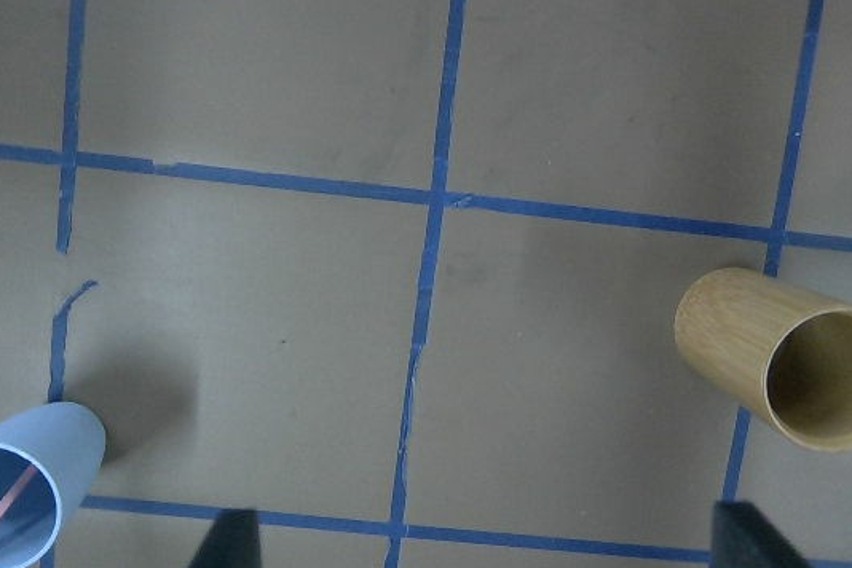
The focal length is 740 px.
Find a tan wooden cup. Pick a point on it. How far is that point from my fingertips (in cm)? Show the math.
Where the fingertips would meet: at (480, 520), depth ≈ 16.0 cm
Tan wooden cup: at (811, 361), depth ≈ 47.8 cm
Forward = object depth - fingertip depth = 47.8 - 16.0 = 31.8 cm
Right of the fingertips ≈ 23.6 cm
Down from the fingertips ≈ 1.2 cm
Straight-line distance = sqrt(forward^2 + right^2 + down^2) = sqrt(31.8^2 + 23.6^2 + 1.2^2) = 39.6 cm
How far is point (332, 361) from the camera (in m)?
0.517
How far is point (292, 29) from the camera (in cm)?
48.6
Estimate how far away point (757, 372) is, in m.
0.403
